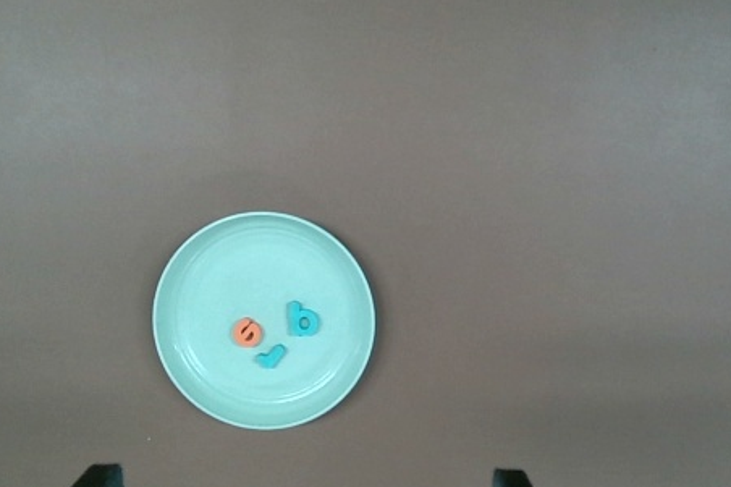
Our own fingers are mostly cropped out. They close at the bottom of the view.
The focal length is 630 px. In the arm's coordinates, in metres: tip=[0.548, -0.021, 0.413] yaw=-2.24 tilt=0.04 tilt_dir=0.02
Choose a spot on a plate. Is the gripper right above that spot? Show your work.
Plate: at (262, 301)
Spot straight below the gripper: (351, 284)
Error right in the image ≈ -0.081 m
Error up in the image ≈ -0.017 m
Image right, in the arm's axes = (cos(yaw), sin(yaw)) = (cos(-2.24), sin(-2.24)) = (-0.620, -0.784)
Image up, in the arm's axes = (-sin(yaw), cos(yaw)) = (0.784, -0.620)
Move = error right · image right + error up · image up = -0.081 · (-0.620, -0.784) + (-0.017) · (0.784, -0.620) = (0.037, 0.074) m
Goal = tip + move = (0.548, -0.021) + (0.037, 0.074) = (0.585, 0.053) m
Length of the move = √(0.037² + 0.074²) = 0.083 m
Lined up (within 0.02 m)? 0.083 ≥ 0.02, so no
